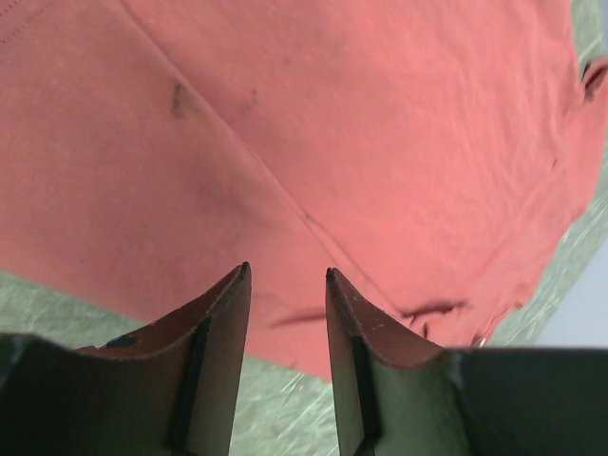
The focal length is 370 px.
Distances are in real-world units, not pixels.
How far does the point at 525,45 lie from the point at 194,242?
0.310m

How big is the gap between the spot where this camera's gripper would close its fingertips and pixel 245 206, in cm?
8.4

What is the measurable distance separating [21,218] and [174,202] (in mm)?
66

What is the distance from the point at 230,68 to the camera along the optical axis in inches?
7.22

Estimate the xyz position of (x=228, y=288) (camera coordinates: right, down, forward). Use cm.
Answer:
(-2.3, 1.8, 11.5)

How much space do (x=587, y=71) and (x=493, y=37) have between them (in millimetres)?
186

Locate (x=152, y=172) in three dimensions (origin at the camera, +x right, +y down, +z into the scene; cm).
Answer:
(-7.4, -2.9, 18.3)

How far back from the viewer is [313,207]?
25.2cm

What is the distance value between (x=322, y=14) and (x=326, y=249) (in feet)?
0.487

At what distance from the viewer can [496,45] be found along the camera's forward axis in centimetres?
28.5

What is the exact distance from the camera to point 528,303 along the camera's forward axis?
0.605 m

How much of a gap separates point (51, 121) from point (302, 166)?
0.430ft

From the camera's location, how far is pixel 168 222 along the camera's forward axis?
199mm

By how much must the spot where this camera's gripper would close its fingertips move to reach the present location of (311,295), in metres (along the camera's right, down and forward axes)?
(0.012, 0.032, 0.133)

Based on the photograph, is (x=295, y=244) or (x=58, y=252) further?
(x=295, y=244)

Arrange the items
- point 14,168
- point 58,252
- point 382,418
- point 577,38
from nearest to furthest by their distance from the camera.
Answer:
point 382,418, point 14,168, point 58,252, point 577,38

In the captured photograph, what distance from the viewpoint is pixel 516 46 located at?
0.984ft

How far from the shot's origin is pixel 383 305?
342 millimetres

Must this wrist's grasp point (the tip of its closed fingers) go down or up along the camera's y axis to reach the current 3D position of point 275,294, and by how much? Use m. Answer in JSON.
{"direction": "down", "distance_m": 0.028}

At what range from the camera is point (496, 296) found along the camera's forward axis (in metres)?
0.501

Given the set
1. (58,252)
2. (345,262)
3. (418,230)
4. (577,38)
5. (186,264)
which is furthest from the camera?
(577,38)

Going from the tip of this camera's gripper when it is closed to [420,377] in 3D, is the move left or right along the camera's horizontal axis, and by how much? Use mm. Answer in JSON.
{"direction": "right", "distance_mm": 19}

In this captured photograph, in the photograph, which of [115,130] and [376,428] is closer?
[376,428]

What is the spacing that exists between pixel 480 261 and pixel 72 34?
424 millimetres

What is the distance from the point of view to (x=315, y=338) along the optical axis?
30.9 centimetres

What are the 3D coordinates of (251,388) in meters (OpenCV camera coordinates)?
(-0.041, 0.126, 0.295)
